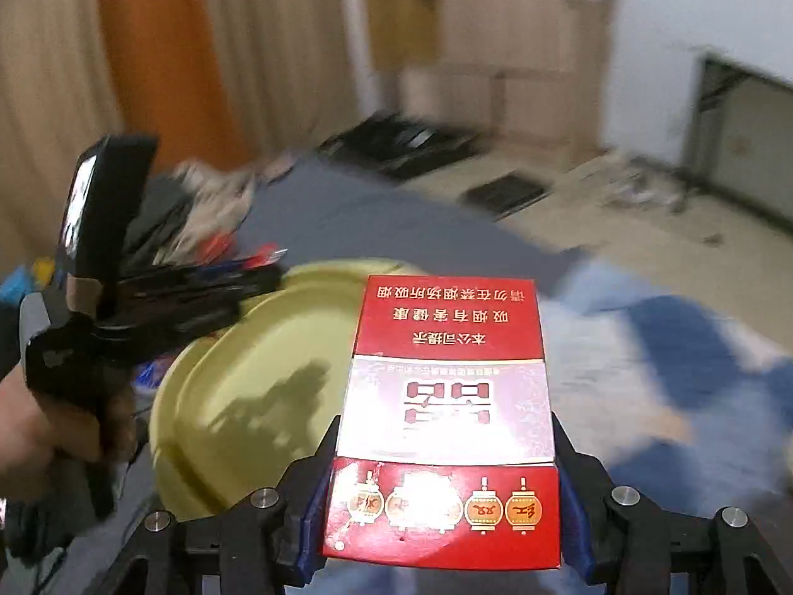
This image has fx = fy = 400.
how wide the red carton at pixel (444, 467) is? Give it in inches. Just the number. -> 2.1
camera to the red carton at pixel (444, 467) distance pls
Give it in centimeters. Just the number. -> 8.9
